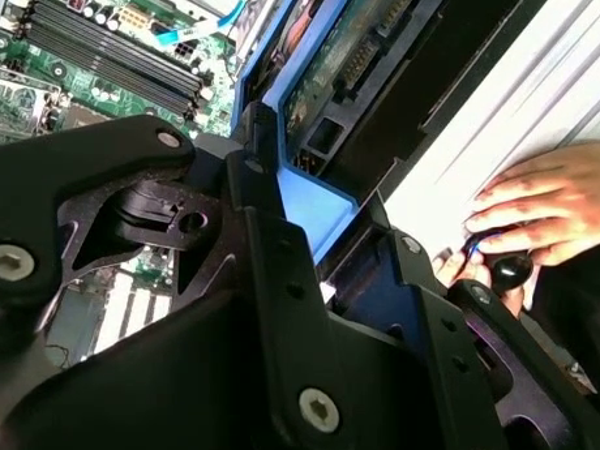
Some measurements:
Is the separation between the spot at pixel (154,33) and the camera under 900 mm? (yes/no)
Yes
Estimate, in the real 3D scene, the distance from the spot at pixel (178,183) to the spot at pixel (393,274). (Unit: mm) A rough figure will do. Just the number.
52
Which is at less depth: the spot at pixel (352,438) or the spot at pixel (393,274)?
spot at pixel (352,438)
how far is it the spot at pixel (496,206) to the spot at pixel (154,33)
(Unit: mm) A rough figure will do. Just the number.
332
